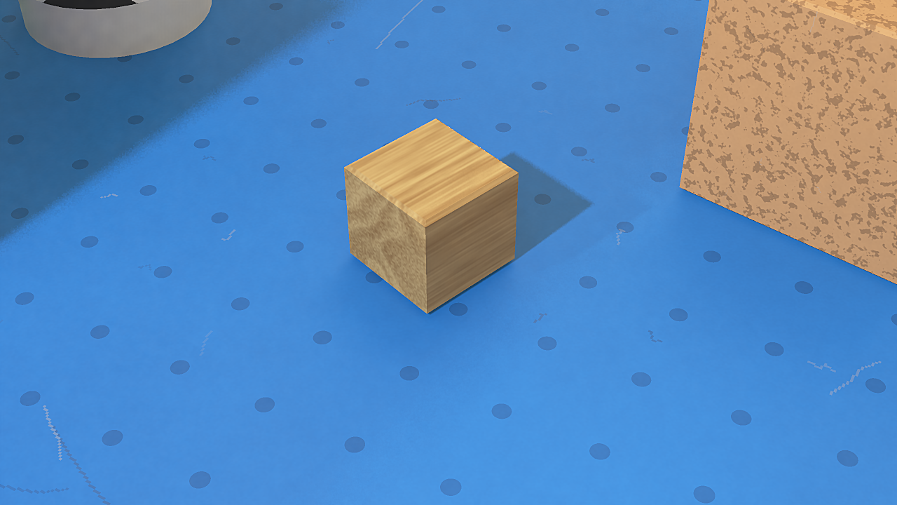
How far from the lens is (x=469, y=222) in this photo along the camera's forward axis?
25.3cm

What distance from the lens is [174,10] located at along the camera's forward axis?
0.333 meters

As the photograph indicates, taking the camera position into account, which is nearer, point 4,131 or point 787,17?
point 787,17

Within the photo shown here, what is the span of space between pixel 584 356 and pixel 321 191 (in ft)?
0.257

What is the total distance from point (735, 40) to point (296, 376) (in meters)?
0.114

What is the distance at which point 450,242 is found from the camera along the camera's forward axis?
0.825 feet

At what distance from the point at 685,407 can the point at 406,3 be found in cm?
16.2

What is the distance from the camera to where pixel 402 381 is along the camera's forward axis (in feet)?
0.807

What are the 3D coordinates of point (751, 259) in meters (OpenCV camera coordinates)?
(0.067, 0.001, 0.273)

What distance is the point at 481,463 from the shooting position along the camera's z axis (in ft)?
0.758

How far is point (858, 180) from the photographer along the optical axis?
257 millimetres

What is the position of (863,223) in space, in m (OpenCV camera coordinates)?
(0.088, -0.006, 0.262)

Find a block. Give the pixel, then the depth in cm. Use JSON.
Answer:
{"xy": [432, 213], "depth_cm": 24.5}

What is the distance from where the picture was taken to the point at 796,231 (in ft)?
0.903

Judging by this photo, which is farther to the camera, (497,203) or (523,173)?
(523,173)

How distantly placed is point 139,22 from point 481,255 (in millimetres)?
127

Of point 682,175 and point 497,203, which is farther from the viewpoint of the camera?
point 682,175

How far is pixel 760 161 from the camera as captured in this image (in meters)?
0.271
